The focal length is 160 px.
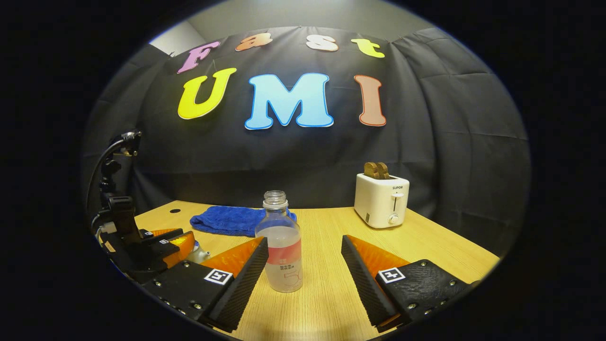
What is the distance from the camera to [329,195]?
0.58 meters

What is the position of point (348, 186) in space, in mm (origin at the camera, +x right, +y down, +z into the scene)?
(170, 52, 571)

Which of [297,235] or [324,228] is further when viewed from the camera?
[324,228]

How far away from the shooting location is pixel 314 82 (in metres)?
0.52

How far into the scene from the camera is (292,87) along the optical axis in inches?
20.40

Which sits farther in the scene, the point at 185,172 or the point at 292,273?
the point at 185,172

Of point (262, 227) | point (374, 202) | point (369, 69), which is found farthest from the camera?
point (369, 69)

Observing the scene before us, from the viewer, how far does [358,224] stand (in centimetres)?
41.5

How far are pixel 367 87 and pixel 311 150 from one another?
1.395ft

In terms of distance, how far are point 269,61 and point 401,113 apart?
26.56 inches

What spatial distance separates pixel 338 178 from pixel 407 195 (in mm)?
275

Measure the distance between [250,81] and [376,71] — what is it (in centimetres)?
61.1

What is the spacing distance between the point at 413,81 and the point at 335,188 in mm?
828

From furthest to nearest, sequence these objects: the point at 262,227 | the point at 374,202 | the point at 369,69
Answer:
the point at 369,69
the point at 374,202
the point at 262,227

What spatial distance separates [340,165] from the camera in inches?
22.06

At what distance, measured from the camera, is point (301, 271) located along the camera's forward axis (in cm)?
18.2

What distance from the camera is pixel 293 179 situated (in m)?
0.56

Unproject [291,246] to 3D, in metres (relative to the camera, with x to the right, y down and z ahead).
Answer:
(-0.015, 0.094, 0.156)

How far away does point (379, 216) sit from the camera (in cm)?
35.9

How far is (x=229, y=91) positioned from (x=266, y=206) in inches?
25.09

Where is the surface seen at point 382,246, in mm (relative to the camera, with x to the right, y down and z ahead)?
(182, 192, 283)

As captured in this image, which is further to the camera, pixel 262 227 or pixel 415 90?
pixel 415 90

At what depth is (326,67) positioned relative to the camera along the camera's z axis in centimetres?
51.4
